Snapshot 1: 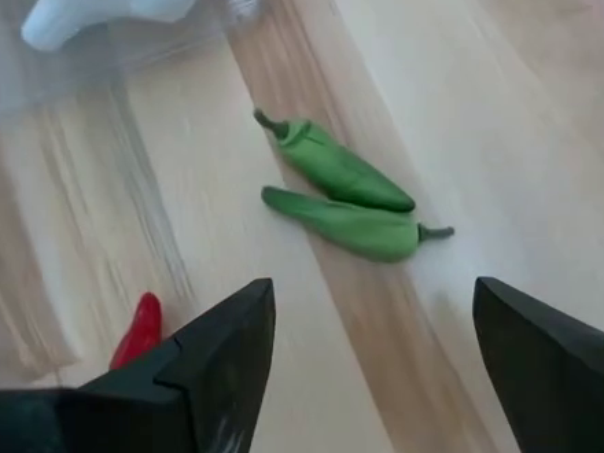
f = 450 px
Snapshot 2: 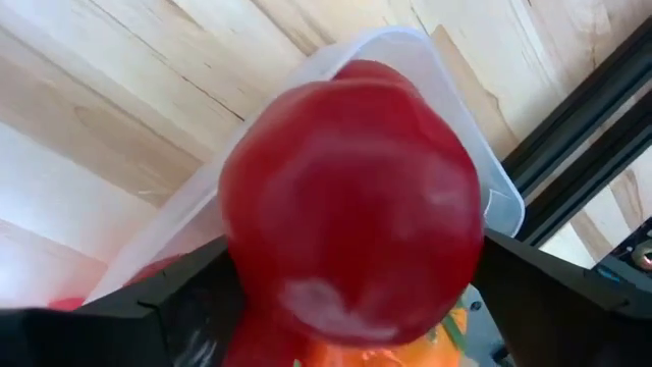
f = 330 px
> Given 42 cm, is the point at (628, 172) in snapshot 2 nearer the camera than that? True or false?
True.
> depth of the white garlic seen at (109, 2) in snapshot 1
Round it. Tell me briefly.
Estimated at 15 cm.
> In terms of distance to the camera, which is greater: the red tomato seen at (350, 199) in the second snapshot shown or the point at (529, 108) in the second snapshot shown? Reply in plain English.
Looks like the point at (529, 108) in the second snapshot shown.
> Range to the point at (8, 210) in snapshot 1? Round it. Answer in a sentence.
I'd say 18 cm.
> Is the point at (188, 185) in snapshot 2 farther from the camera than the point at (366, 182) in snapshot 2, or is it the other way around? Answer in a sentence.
The point at (188, 185) in snapshot 2 is the more distant one.
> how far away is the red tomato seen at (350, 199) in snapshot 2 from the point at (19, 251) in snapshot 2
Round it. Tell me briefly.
About 18 cm apart.
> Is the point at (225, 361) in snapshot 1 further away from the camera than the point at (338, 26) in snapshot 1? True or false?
False.
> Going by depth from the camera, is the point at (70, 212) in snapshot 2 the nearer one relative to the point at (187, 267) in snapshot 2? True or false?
False.
